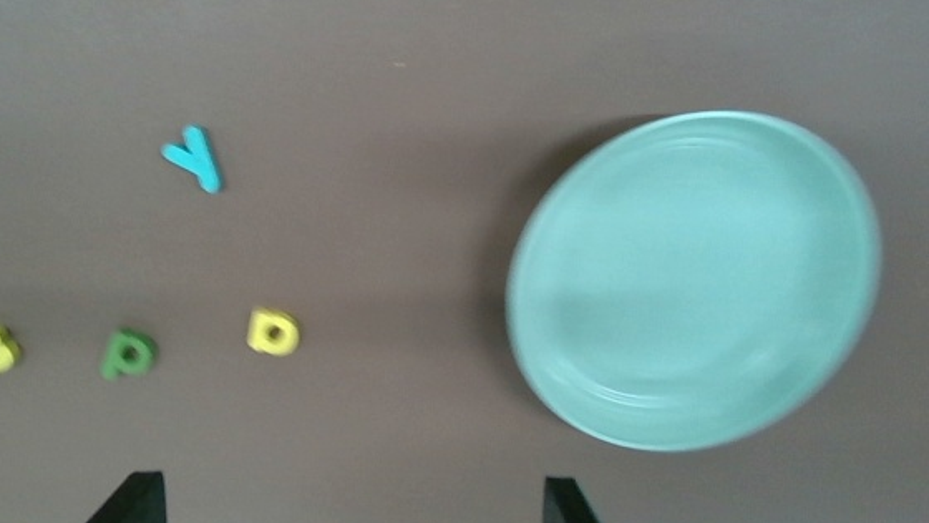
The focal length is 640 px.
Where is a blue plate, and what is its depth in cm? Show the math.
Pixel: (694, 271)
Opposite edges: (510, 280), (876, 280)
Apparent span = 876 - 510 = 366 px
Real span ≈ 20.1 cm
Distance = focal length · real span / apparent span = 640 · 20.1 / 366 = 35.1 cm
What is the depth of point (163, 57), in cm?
32.7
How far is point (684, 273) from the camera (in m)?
0.367
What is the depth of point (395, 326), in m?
0.378
